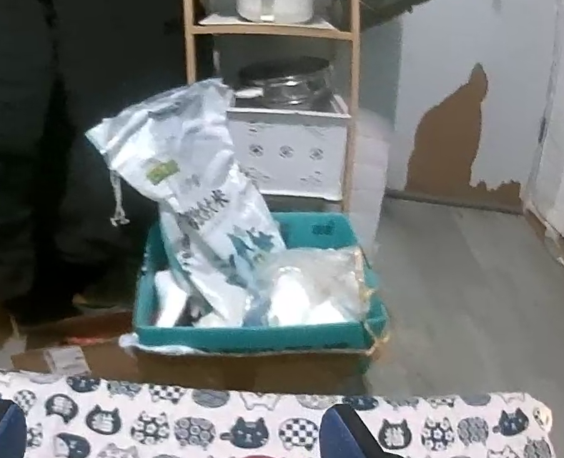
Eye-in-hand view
- At what distance from the camera does pixel x=328, y=63 appear, in centimetres?
- 87.3 cm
- delta depth pixel x=537, y=236 vs pixel x=10, y=338, in centimetres?
- 70.8 cm
- 80 cm: is pixel x=89, y=402 farther than that from the camera? True or false?
- False
- Depth ordering question: pixel x=398, y=260 in front of pixel x=174, y=133 relative to the camera? True or false?
- False
- Along the viewing direction, how far away is pixel x=73, y=320, in centimetres?
- 82.6 cm
- What's the as-the-crow-flies distance from pixel x=73, y=320 to pixel x=328, y=63, in centimetres?
- 75.5 cm
